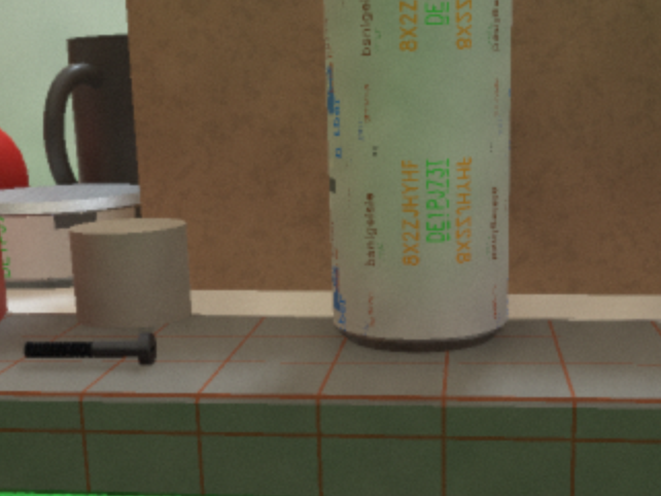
<question>Which one is farther, camera-wise: the can at (x=419, y=95) or the cylinder at (x=130, y=272)?</question>
<answer>cylinder</answer>
<question>Which one is farther, camera-wise: the spot at pixel (x=225, y=194) or the bolt at (x=95, y=350)?</question>
<answer>spot at pixel (x=225, y=194)</answer>
<question>Which one is farther, camera-wise: the spot at pixel (x=114, y=13) or the spot at pixel (x=305, y=307)?</question>
<answer>spot at pixel (x=114, y=13)</answer>
<question>What is the depth value of the spot at pixel (x=316, y=46)? Measure in inches. Digits only.</question>
<answer>14.9</answer>
<question>What's the depth to the spot at pixel (x=579, y=169)? Measure in inches. Digits only.</question>
<answer>14.4</answer>
<question>What's the depth of the spot at pixel (x=526, y=198) in this frame? Measure in inches. Digits only.</question>
<answer>14.6</answer>
<question>How far is the spot at pixel (x=548, y=130) from where the picture was taken? Measure in inches. Digits only.</question>
<answer>14.4</answer>
